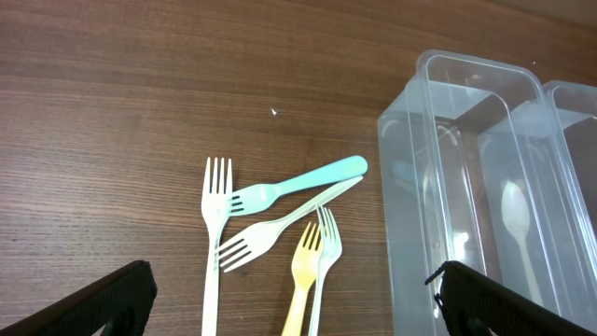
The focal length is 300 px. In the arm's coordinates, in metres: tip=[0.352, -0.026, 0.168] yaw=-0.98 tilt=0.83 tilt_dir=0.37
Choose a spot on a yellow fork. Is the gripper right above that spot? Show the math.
Yellow fork: pixel (305, 260)
Going straight down, the gripper lands at: (247, 276)
Error right in the picture: about 0.051 m
Error up in the picture: about 0.014 m
Picture right, in the arm's axes = (cos(yaw), sin(yaw)) = (cos(-0.98), sin(-0.98)) = (0.557, -0.830)
Picture up, in the arm's axes = (-sin(yaw), cos(yaw)) = (0.830, 0.557)
Move = error right * picture right + error up * picture up = 0.051 * (0.557, -0.830) + 0.014 * (0.830, 0.557) = (0.040, -0.035) m
Goal = tip + move = (0.352, -0.026) + (0.040, -0.035) = (0.392, -0.061) m
Length of the move = sqrt(0.040^2 + (-0.035)^2) = 0.053 m
Lined up (within 0.02 m)? 0.053 >= 0.02, so no
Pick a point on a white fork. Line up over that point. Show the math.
White fork: pixel (215, 204)
Going straight down, the gripper lands at: (247, 276)
Error right in the picture: about -0.033 m
Error up in the picture: about 0.061 m
Picture right, in the arm's axes = (cos(yaw), sin(yaw)) = (cos(-0.98), sin(-0.98)) = (0.557, -0.830)
Picture up, in the arm's axes = (-sin(yaw), cos(yaw)) = (0.830, 0.557)
Move = error right * picture right + error up * picture up = -0.033 * (0.557, -0.830) + 0.061 * (0.830, 0.557) = (0.032, 0.061) m
Goal = tip + move = (0.352, -0.026) + (0.032, 0.061) = (0.384, 0.035) m
Length of the move = sqrt(0.032^2 + 0.061^2) = 0.069 m
Already lined up (within 0.02 m)? 0.069 >= 0.02, so no
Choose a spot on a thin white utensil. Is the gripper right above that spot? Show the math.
Thin white utensil: pixel (249, 244)
Going straight down, the gripper lands at: (247, 276)
Error right in the picture: about 0.000 m
Error up in the picture: about 0.027 m
Picture right, in the arm's axes = (cos(yaw), sin(yaw)) = (cos(-0.98), sin(-0.98)) = (0.557, -0.830)
Picture up, in the arm's axes = (-sin(yaw), cos(yaw)) = (0.830, 0.557)
Move = error right * picture right + error up * picture up = 0.000 * (0.557, -0.830) + 0.027 * (0.830, 0.557) = (0.022, 0.015) m
Goal = tip + move = (0.352, -0.026) + (0.022, 0.015) = (0.374, -0.011) m
Length of the move = sqrt(0.022^2 + 0.015^2) = 0.027 m
Lined up (within 0.02 m)? 0.027 >= 0.02, so no
